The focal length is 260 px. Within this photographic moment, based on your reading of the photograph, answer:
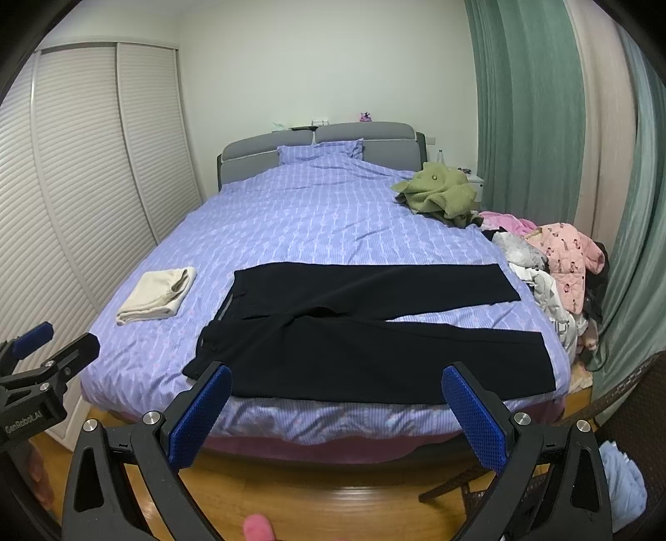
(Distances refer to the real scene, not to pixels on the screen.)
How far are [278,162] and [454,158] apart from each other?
66.42 inches

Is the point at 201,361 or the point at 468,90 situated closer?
the point at 201,361

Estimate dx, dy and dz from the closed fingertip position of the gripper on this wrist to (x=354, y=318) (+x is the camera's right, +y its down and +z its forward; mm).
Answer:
(41, 46, 512)

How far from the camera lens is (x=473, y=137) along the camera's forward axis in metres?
1.95

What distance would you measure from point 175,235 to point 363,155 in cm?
151.9

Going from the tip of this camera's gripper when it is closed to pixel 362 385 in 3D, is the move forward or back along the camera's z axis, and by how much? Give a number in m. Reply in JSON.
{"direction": "forward", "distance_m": 0.377}

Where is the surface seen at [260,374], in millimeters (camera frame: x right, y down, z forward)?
(-174, 200, 537)

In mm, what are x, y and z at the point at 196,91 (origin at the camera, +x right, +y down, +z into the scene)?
(-1447, -1990, 1752)

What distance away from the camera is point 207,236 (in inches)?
45.13

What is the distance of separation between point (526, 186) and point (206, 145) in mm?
2964

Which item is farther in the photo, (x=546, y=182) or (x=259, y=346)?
(x=546, y=182)

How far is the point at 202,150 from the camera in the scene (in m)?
2.18

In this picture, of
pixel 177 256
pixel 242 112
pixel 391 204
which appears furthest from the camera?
pixel 242 112

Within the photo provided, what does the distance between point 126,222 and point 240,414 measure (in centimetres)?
184.3

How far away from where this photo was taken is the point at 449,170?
113.1cm

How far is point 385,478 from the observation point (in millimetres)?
728

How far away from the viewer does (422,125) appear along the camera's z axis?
1.98m

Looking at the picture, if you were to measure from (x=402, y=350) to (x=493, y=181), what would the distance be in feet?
6.58

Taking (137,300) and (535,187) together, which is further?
(535,187)

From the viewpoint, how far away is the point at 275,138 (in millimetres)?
1971

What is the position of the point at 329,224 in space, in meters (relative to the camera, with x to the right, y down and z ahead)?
(-0.034, -0.267, 1.096)

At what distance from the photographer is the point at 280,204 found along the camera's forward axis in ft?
4.46

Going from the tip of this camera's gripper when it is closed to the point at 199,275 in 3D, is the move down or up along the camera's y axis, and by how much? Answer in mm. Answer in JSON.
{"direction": "up", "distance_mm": 76}

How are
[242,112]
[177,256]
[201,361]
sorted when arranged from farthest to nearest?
[242,112] → [177,256] → [201,361]

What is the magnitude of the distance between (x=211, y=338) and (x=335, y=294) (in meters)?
0.36

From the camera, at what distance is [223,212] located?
143.3 cm

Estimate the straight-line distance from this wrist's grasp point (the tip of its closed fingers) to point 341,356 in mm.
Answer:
446
